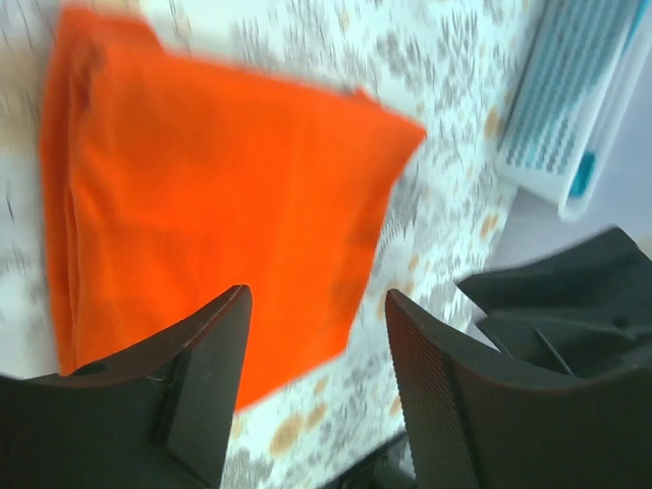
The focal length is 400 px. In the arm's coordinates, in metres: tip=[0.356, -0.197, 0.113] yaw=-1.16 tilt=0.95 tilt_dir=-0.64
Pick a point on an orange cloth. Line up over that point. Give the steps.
Orange cloth: pixel (198, 177)
Spot straight below the gripper: (209, 247)
Gap right in the image ≈ 0.002 m
Gap up in the image ≈ 0.032 m
Image right, in the arm's axes = (cos(yaw), sin(yaw)) = (cos(-1.16), sin(-1.16)) = (0.399, -0.917)
Image up, in the arm's axes = (-sin(yaw), cos(yaw)) = (0.917, 0.399)
Move = gap right × image right + gap up × image up = 0.002 × (0.399, -0.917) + 0.032 × (0.917, 0.399) = (0.030, 0.011) m
Target = tip + move = (0.356, -0.197) + (0.030, 0.011) = (0.386, -0.186) m
Distance to move = √(0.030² + 0.011²) = 0.032 m
Lined up before moving (within 0.02 m)? 0.032 ≥ 0.02, so no
